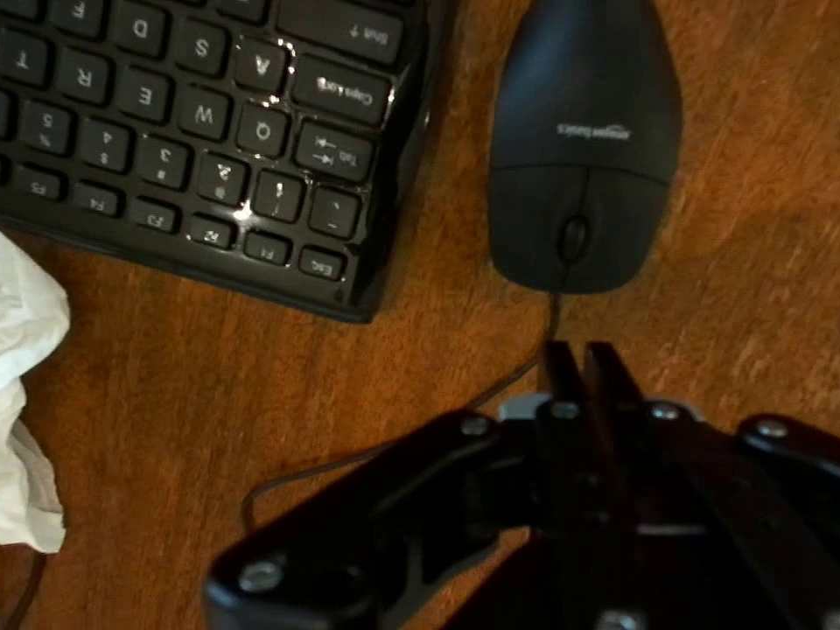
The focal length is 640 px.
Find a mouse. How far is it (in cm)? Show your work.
Position in the image: (584, 105)
Endpoints: (492, 140), (679, 152)
Span in the image = √((679 - 492)² + (152 - 140)²) = 187 px
Real span ≈ 6.1 cm
Depth = focal length · real span / span in the image = 640 · 6.1 / 187 = 20.9 cm
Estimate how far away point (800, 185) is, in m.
0.23
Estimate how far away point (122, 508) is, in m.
0.28
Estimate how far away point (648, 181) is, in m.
0.20
